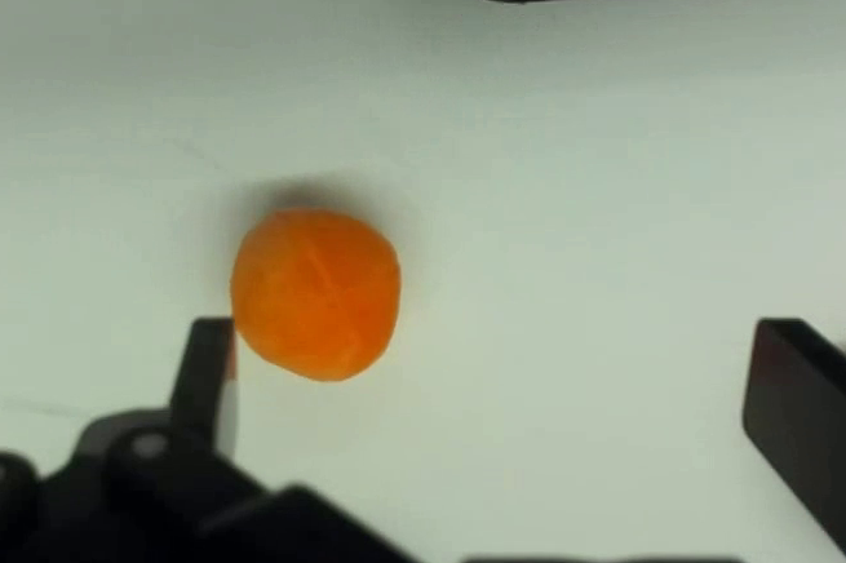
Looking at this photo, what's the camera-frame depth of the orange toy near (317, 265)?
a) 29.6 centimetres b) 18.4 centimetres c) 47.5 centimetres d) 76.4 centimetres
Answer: a)
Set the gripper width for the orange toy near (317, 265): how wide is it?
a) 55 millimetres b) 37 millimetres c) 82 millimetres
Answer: a)
